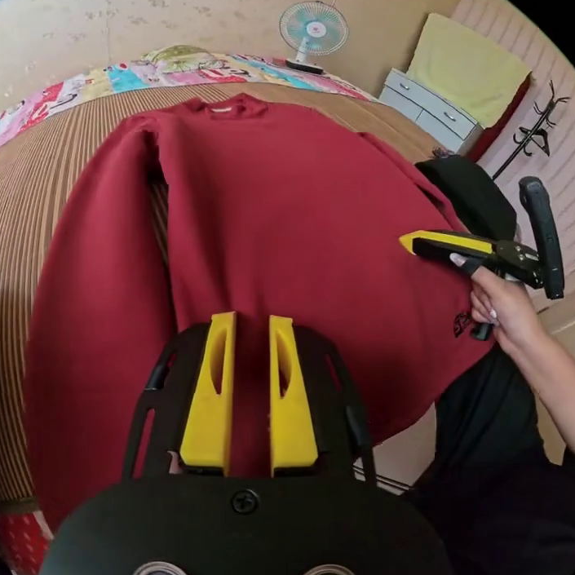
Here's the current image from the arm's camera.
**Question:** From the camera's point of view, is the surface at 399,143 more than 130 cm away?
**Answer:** no

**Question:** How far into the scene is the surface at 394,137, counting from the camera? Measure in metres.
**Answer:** Somewhere near 0.868 m.

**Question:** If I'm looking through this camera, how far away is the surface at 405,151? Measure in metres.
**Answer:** Close to 0.811 m.

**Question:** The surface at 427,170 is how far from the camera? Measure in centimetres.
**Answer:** It's roughly 64.3 cm from the lens.

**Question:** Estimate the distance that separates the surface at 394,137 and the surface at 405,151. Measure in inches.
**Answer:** Approximately 4.8 in.

